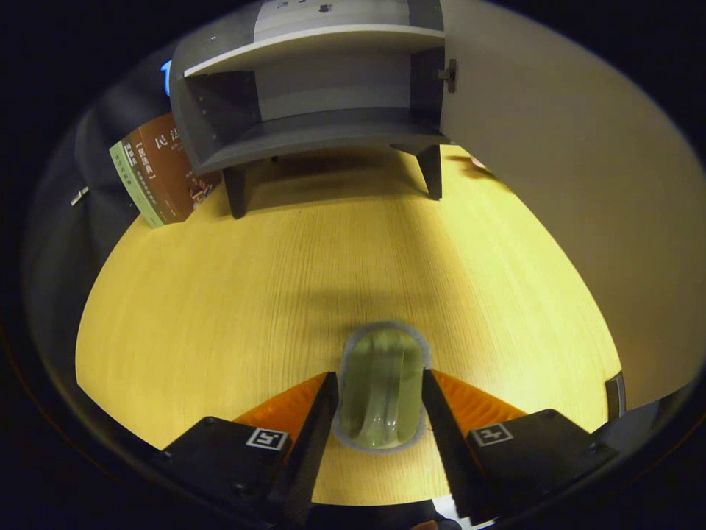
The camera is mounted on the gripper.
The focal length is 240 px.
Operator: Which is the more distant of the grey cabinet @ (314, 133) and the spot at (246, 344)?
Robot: The grey cabinet @ (314, 133) is deeper.
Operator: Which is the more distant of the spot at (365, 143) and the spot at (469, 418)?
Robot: The spot at (365, 143) is deeper.
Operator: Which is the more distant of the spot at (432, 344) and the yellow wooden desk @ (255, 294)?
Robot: The yellow wooden desk @ (255, 294) is deeper.
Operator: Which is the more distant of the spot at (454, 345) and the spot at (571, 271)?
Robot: The spot at (571, 271) is deeper.
